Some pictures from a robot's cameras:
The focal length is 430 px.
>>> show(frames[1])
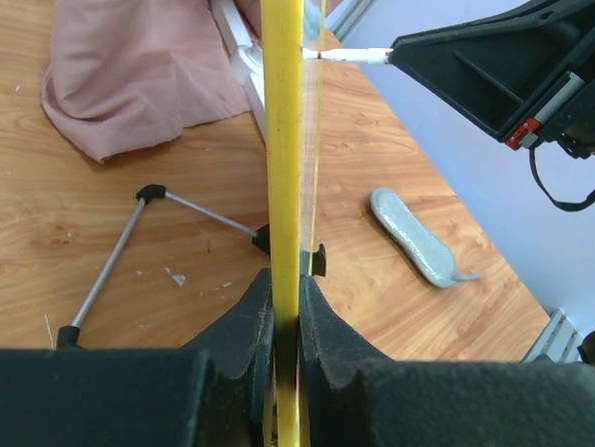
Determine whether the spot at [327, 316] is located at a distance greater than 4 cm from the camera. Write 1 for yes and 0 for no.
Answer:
1
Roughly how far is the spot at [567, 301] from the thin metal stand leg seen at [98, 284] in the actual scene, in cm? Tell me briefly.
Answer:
Best guess: 78 cm.
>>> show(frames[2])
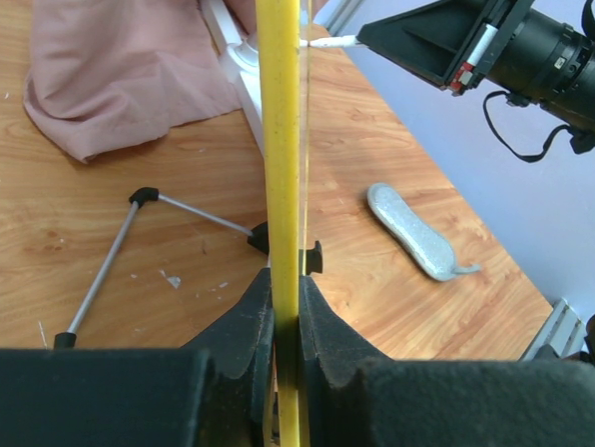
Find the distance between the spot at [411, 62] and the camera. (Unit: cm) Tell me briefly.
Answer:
Somewhere near 34 cm.
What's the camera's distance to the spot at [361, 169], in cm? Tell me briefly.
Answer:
Depth: 61 cm.
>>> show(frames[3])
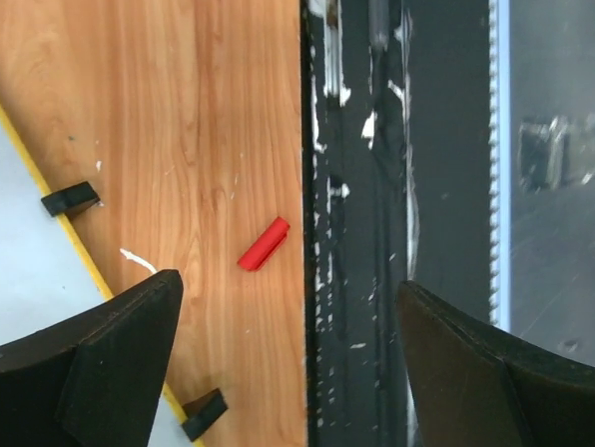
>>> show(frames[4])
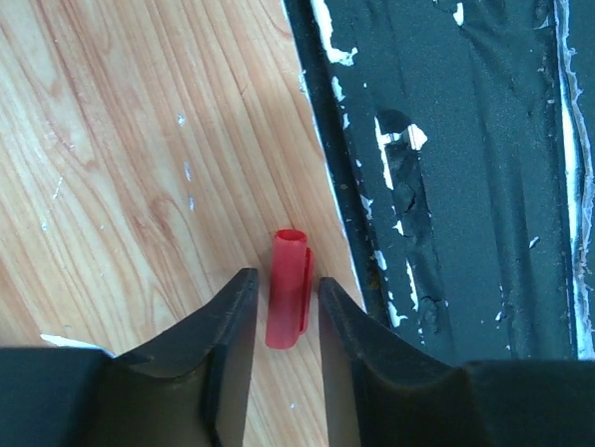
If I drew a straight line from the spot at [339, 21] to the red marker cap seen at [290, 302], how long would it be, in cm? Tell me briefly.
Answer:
9 cm
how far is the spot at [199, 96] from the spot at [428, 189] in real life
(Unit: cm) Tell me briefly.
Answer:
Somewhere around 8 cm.
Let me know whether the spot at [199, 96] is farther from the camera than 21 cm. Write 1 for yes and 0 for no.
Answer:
0
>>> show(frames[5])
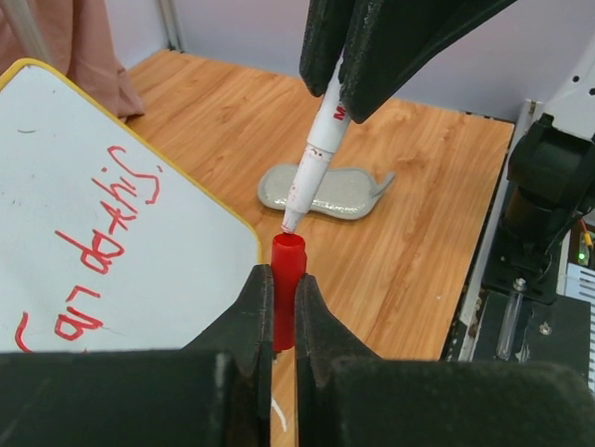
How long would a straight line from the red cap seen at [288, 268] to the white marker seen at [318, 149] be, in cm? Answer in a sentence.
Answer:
I'd say 4 cm.
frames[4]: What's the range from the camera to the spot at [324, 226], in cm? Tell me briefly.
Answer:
14 cm or so.
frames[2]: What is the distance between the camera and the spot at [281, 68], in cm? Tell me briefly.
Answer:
7 cm from the camera.
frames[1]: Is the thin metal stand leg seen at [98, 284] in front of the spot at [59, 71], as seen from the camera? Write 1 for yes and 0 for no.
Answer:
1
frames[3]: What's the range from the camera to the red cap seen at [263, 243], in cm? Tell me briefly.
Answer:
28 cm, roughly.
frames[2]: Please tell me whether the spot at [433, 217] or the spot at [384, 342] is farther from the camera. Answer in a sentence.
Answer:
It would be the spot at [433, 217].
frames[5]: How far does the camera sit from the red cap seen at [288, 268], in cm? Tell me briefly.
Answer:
14 cm or so.
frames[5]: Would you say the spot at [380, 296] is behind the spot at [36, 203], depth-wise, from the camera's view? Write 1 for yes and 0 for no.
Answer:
1
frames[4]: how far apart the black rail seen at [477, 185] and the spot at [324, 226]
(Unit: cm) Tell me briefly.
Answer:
Estimated: 5 cm.
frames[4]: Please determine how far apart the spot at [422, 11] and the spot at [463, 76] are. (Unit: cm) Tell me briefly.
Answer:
~2 cm
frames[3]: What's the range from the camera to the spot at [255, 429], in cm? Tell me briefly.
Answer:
About 29 cm.
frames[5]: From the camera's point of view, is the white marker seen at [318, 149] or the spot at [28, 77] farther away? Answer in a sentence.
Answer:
The spot at [28, 77] sits farther back.
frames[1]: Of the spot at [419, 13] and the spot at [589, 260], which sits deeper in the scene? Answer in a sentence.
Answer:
The spot at [419, 13] is further away.
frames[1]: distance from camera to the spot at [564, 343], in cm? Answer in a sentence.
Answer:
Its depth is about 69 cm.
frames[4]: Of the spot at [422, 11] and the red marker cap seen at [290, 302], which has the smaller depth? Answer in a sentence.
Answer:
The spot at [422, 11] is closer to the camera.
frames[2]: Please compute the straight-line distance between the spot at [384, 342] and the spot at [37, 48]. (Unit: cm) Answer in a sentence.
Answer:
It comes to 38 cm.
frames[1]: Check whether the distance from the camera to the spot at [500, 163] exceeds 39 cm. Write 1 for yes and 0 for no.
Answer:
1
